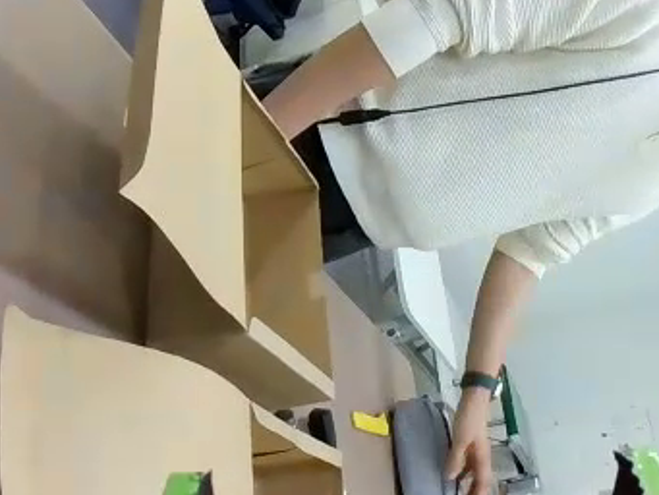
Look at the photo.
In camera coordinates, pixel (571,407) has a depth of 387.5 centimeters.
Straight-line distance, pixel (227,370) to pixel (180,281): 8.6 centimeters.
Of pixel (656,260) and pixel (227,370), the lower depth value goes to pixel (227,370).
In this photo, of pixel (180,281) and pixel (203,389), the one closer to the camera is pixel (203,389).
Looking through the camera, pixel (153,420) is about 35.8 centimeters away.
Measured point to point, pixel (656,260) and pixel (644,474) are 418.8 centimeters apart.
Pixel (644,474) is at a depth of 12.1 centimeters.
